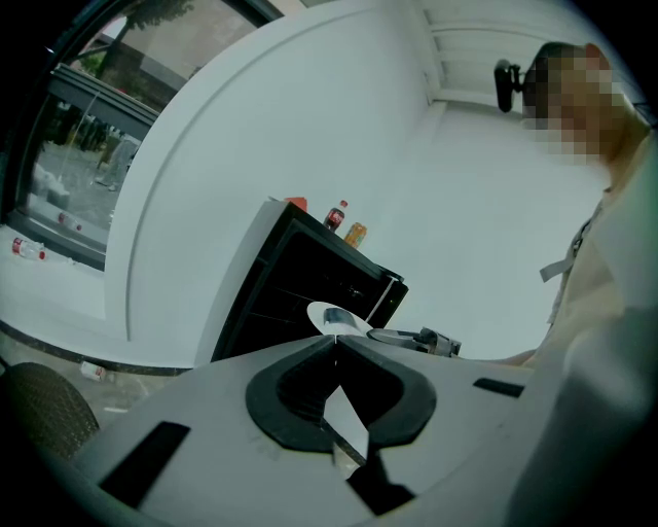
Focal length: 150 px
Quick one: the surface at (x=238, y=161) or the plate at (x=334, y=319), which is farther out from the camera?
My answer is the surface at (x=238, y=161).

